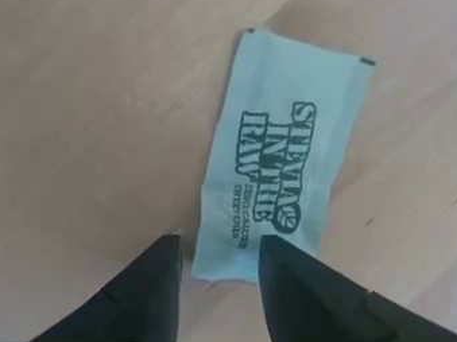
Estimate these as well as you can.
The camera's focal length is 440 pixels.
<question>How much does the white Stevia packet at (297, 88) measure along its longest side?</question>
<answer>5.9 cm.</answer>
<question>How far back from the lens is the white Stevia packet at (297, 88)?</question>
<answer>Its depth is about 10.1 cm.</answer>
